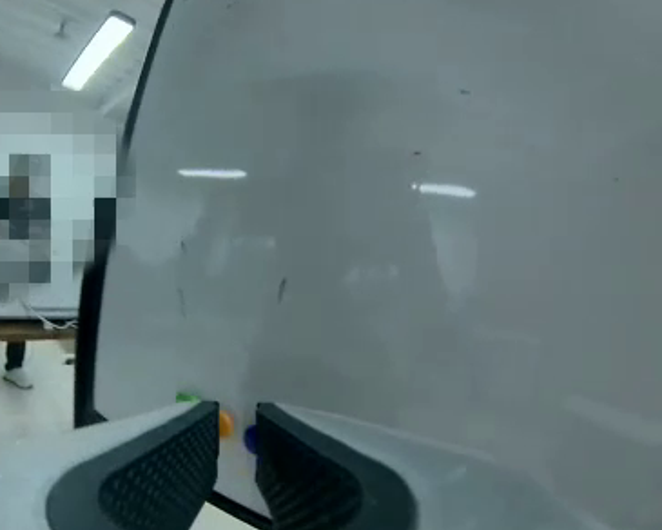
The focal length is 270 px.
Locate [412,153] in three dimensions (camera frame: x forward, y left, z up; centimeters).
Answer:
(21.7, -6.7, 8.6)

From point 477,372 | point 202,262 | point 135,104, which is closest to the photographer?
point 477,372

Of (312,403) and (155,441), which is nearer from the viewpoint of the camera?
(155,441)

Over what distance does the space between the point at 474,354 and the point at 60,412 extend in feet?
7.359

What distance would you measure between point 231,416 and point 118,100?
353.4 cm

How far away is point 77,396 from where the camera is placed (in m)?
0.259

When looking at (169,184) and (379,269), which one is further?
(169,184)

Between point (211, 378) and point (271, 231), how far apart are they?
15.2 cm

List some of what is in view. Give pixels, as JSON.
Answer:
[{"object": "green magnet", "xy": [185, 396]}]

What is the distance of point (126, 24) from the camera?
105.8cm

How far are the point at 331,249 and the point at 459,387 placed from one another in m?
0.141

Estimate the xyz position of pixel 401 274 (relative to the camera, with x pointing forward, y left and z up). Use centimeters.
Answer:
(21.2, -5.2, -0.7)

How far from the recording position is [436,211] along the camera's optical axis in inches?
8.31

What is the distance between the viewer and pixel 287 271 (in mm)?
229

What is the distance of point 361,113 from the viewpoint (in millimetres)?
228

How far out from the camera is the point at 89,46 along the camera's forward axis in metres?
1.118

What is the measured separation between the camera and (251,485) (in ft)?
0.706

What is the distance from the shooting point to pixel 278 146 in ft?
0.791
